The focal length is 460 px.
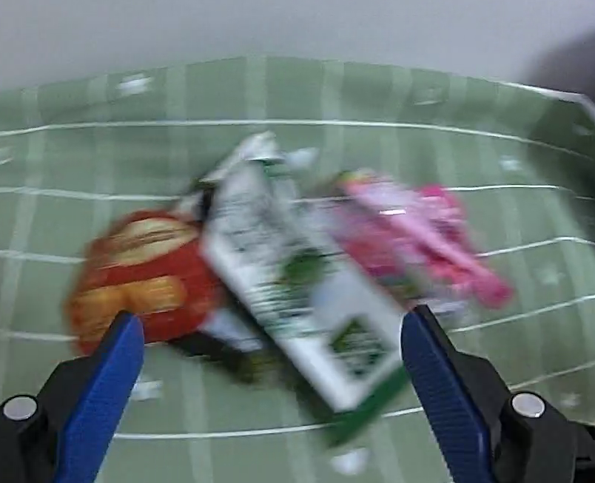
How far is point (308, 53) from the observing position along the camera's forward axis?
0.284 m

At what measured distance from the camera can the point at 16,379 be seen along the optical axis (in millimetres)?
183

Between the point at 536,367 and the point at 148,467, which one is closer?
the point at 148,467

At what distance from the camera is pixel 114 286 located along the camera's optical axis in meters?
0.212

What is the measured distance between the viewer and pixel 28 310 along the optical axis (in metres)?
0.208

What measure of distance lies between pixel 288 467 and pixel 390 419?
6.6 cm

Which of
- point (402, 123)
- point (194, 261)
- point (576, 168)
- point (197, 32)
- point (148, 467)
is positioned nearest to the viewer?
point (148, 467)

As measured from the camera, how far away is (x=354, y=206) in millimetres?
274

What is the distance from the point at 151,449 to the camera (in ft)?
0.616

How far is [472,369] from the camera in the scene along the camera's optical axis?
88mm

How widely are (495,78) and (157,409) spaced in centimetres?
33.3

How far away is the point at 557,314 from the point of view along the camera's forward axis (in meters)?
0.294

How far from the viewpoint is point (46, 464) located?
0.062 metres

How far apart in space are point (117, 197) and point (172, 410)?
0.461 ft

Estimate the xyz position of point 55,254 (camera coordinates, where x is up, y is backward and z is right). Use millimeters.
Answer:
(-9, -236, -138)

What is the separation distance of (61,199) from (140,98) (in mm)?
81

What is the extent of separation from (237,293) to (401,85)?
0.573ft

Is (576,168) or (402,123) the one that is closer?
(402,123)

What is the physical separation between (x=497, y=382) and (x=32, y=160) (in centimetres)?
28.5

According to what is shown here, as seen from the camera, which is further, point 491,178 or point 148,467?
point 491,178

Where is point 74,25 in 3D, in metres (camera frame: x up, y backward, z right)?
(0.133, -0.234, -0.137)

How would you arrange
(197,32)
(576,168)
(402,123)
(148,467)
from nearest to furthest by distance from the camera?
(148,467)
(197,32)
(402,123)
(576,168)

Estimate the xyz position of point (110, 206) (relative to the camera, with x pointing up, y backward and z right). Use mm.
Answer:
(21, -268, -117)
